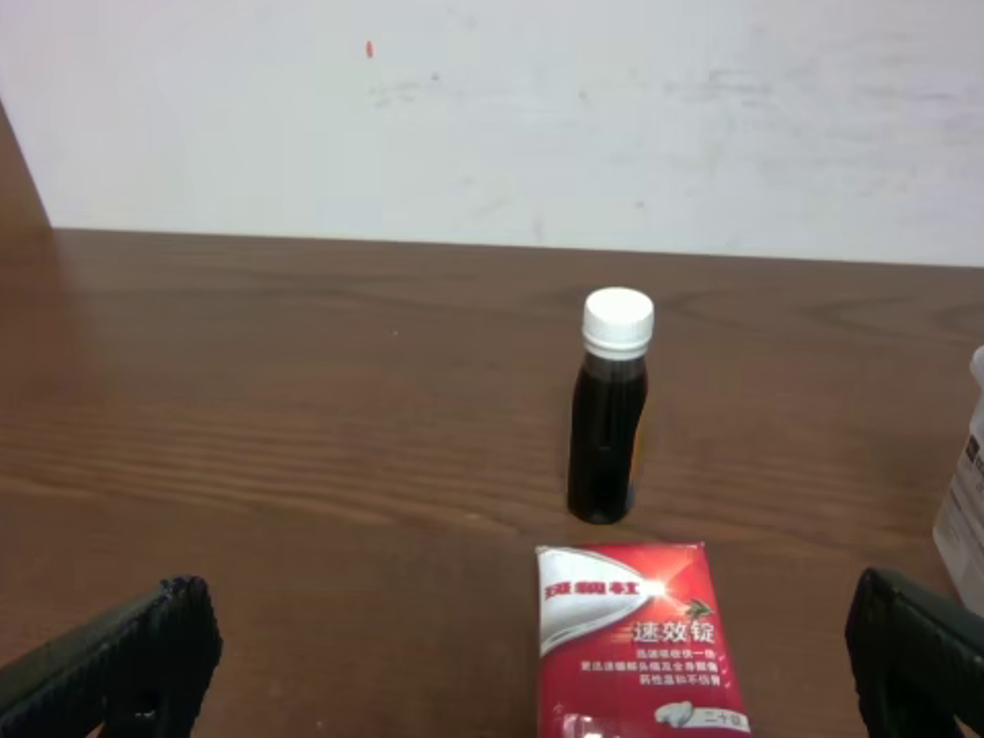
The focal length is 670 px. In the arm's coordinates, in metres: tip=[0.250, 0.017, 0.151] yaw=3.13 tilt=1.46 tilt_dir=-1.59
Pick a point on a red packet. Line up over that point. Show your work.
Red packet: at (638, 673)
Spot straight below the gripper: below the picture
Offset right in the picture ≈ 0.043 m
Offset up in the picture ≈ 0.072 m
Picture right, in the arm's axes = (cos(yaw), sin(yaw)) = (cos(3.13), sin(3.13)) = (-1.000, 0.012)
Picture up, in the arm's axes = (-sin(yaw), cos(yaw)) = (-0.012, -1.000)
Move = offset right × picture right + offset up × picture up = 0.043 × (-1.000, 0.012) + 0.072 × (-0.012, -1.000) = (-0.044, -0.071) m
Target = tip + move = (0.250, 0.017) + (-0.044, -0.071) = (0.206, -0.054) m
Length of the move = √((-0.044)² + (-0.071)²) = 0.084 m
Lined up before the move (within 0.02 m)? 0.084 ≥ 0.02, so no
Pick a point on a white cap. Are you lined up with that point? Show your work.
White cap: at (620, 308)
Spot straight below the gripper: below the picture
Offset right in the picture ≈ 0.044 m
Offset up in the picture ≈ 0.188 m
Picture right, in the arm's axes = (cos(yaw), sin(yaw)) = (cos(3.13), sin(3.13)) = (-1.000, 0.012)
Picture up, in the arm's axes = (-sin(yaw), cos(yaw)) = (-0.012, -1.000)
Move = offset right × picture right + offset up × picture up = 0.044 × (-1.000, 0.012) + 0.188 × (-0.012, -1.000) = (-0.046, -0.187) m
Target = tip + move = (0.250, 0.017) + (-0.046, -0.187) = (0.204, -0.170) m
Length of the move = √((-0.046)² + (-0.187)²) = 0.193 m
Lined up (within 0.02 m)? 0.193 ≥ 0.02, so no
